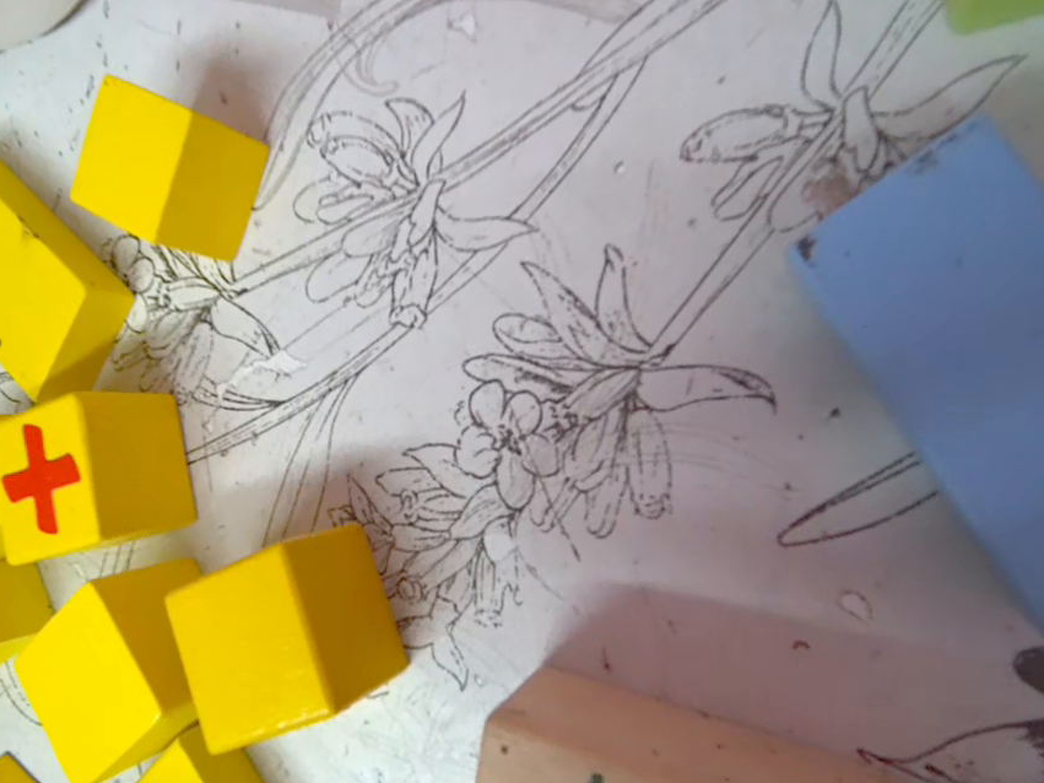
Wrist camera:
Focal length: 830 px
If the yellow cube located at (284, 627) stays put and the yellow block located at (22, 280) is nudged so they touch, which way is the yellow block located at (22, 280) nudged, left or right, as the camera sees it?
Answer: right
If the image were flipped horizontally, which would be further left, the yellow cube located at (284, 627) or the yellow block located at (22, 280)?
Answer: the yellow cube
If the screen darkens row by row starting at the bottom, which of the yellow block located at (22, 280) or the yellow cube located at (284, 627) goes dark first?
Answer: the yellow cube
